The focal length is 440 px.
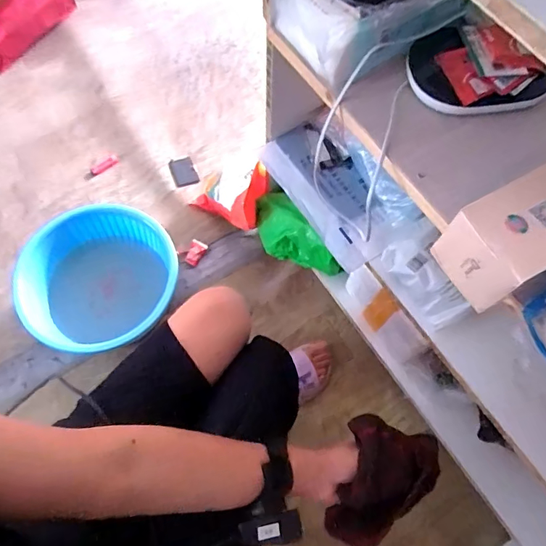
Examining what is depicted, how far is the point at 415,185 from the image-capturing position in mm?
491

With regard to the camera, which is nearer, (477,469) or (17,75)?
(477,469)

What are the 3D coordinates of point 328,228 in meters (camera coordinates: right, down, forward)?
(0.088, -0.069, 0.706)

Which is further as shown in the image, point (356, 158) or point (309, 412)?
point (309, 412)

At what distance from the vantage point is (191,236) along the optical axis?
1162 millimetres

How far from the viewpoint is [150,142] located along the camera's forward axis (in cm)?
125.9

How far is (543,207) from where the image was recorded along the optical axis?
0.384m

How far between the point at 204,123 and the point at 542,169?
1100mm

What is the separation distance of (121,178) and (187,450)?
991 millimetres

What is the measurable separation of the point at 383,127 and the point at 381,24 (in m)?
0.101

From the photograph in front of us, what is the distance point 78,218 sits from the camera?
3.443ft

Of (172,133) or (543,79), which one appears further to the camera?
(172,133)

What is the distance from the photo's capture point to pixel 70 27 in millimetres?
1330

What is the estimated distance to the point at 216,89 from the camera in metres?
1.384

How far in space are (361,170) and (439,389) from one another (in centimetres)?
41.1

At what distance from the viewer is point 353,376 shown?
0.987 m

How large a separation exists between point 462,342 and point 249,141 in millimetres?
939

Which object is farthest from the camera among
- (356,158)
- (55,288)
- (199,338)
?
(55,288)

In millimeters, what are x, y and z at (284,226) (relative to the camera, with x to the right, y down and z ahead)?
(21, -87, 843)

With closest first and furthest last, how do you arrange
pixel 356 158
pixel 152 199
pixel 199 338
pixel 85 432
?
1. pixel 85 432
2. pixel 199 338
3. pixel 356 158
4. pixel 152 199

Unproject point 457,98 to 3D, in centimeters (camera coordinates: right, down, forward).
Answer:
(20.4, -19.2, 50.6)

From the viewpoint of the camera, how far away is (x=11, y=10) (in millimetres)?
1221

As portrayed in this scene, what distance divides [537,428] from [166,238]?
810 millimetres
